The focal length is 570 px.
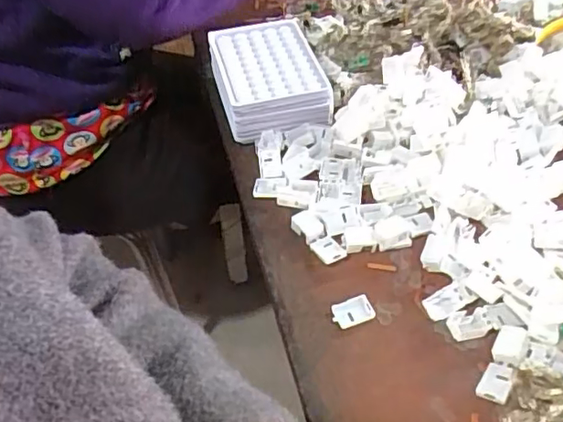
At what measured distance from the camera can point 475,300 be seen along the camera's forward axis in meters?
0.416

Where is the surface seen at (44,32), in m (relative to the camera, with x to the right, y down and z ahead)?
(-0.259, -0.195, 0.626)

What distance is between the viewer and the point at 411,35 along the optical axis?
1.978ft

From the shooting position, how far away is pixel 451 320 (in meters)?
0.408

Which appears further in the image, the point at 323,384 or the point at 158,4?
the point at 158,4

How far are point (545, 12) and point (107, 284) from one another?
0.583m

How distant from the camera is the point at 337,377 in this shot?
15.38 inches

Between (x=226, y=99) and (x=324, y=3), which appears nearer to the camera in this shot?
(x=226, y=99)

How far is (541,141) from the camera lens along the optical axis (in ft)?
1.738

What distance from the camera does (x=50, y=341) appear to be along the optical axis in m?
0.221

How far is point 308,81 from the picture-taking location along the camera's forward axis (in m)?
0.542

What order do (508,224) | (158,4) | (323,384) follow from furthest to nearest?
(158,4) → (508,224) → (323,384)

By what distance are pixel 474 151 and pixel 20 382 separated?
16.07 inches

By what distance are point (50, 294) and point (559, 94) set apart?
50.9 cm

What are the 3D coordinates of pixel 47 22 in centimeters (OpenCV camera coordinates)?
(-25.1, -20.2, 61.4)

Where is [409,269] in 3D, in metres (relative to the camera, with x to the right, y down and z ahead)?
(0.100, 0.045, 0.446)

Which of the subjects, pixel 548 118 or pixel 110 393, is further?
pixel 548 118

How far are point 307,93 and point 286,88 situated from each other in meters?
0.022

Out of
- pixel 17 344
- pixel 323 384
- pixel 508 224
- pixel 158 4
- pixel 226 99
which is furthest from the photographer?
pixel 158 4

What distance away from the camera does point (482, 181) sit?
1.563ft

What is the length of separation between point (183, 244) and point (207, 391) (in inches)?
57.76

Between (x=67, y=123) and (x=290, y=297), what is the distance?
0.432 metres

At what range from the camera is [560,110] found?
0.550 metres
